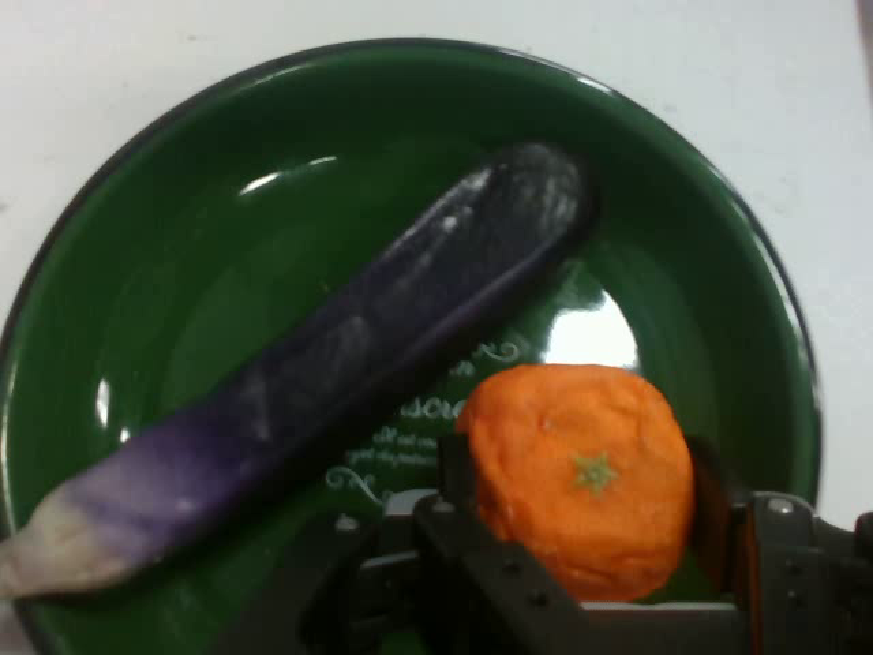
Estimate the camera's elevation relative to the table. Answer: ~249 mm.
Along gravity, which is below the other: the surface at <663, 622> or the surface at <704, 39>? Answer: The surface at <704, 39>.
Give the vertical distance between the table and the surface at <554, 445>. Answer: ~76 mm.
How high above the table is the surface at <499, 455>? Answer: ~75 mm.
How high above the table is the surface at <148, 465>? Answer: ~42 mm.
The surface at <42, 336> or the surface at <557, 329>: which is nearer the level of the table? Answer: The surface at <557, 329>.
